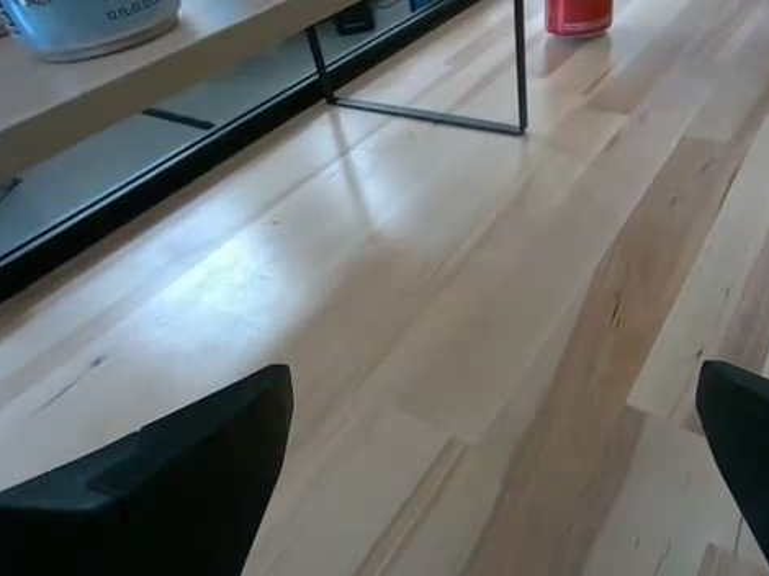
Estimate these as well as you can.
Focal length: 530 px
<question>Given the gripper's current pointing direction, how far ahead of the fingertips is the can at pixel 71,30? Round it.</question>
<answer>9cm</answer>
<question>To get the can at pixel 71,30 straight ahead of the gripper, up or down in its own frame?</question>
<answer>up</answer>
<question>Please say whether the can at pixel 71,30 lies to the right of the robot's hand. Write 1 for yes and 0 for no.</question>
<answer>0</answer>
